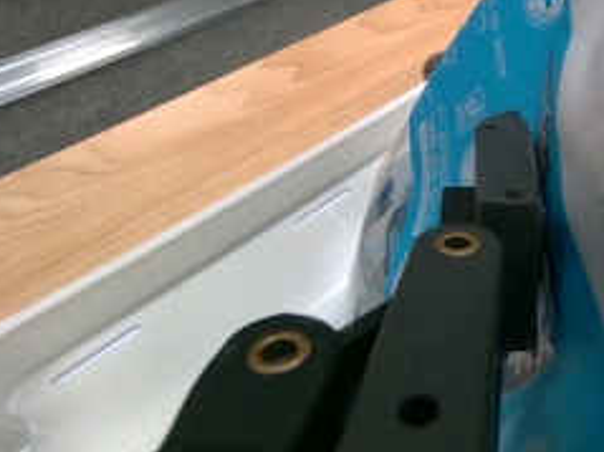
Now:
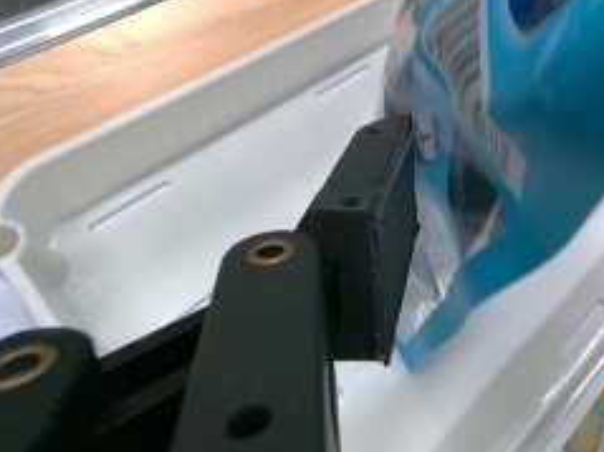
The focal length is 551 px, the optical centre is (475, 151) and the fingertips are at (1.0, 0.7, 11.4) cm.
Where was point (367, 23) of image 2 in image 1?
[349, 150]
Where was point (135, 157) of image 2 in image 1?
[105, 305]
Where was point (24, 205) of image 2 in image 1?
out of view
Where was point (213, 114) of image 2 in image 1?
[189, 254]
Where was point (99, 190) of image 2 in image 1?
[65, 340]
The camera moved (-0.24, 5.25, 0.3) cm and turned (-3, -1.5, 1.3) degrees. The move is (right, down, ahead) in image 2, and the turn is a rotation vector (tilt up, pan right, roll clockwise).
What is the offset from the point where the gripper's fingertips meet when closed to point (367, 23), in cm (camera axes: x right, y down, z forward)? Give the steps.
Match in image 1: (349, 150)
Lens distortion: small
Without the rotation = (349, 150) rotated by (3, 1.5, -1.3) degrees = (364, 124)
Shift in y = 124 − 23 = 101 px
Pixels from centre = 124 − 151 = -27 px
Depth = (focal length × move down − pixels from centre × move ahead) ÷ shift = (551 × 5.25 − (-27) × 0.3) ÷ 101 = (2892.75 − (-8.1)) ÷ 101 = 2900.85 ÷ 101 = 28.7 cm
Right of the camera = (x − centre x) × depth ÷ focal length = (367 − 475) × 28.7 ÷ 551 = -5.6 cm
Down from the camera = (y − centre y) × depth ÷ focal length = (23 − 151) × 28.7 ÷ 551 = -6.7 cm
From the fingertips = (right, down, depth) − fingertips = (-5.6, -6.7, 28.7) − (1.0, 0.7, 11.4) = (-6.6, -7.4, 17.3) cm
Between the fingers? no
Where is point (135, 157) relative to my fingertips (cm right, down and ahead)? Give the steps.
Match in image 1: (105, 305)
Lens distortion: small
Without the rotation = (105, 305) rotated by (3, 1.5, -1.3) degrees = (133, 280)
Shift in y = 280 − 157 = 123 px
Pixels from centre = 280 − 151 = 129 px
Depth = (focal length × move down − pixels from centre × move ahead) ÷ shift = (551 × 5.25 − 129 × 0.3) ÷ 123 = (2892.75 − 38.7) ÷ 123 = 2854.05 ÷ 123 = 23.2 cm
Right of the camera ≈ -14.5 cm
Down from the camera ≈ 0.3 cm
From the fingertips = (right, down, depth) − fingertips = (-14.5, 0.3, 23.2) − (1.0, 0.7, 11.4) = (-15.5, -0.4, 11.8) cm
Between the fingers? no
